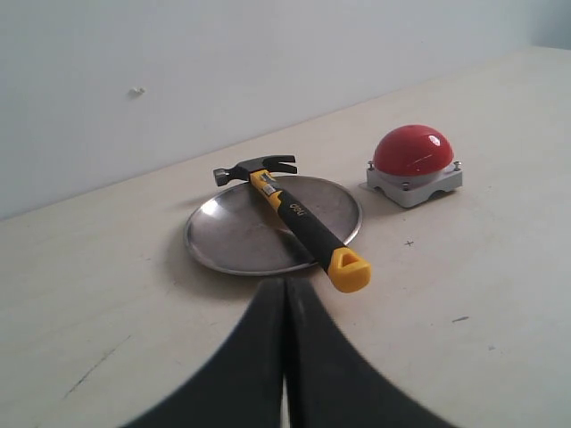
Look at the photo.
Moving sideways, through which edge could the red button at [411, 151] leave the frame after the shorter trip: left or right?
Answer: right
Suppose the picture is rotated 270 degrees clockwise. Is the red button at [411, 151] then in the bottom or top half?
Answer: top
